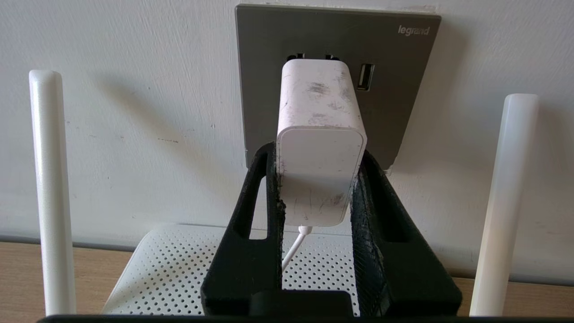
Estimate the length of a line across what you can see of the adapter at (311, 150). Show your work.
Real size ≈ 2.9 cm
Endpoints: (276, 150), (364, 150)
Size in pixels = 364 - 276 = 88 px
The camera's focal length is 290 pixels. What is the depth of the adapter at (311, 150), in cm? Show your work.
Depth = focal length * real size / size in pixels = 290 * 2.9 / 88 = 9.6 cm
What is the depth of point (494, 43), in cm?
13.5
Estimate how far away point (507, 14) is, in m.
0.128
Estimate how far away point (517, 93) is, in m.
0.148
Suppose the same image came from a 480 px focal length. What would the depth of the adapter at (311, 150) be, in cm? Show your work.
Depth = focal length * real size / size in pixels = 480 * 2.9 / 88 = 15.8 cm
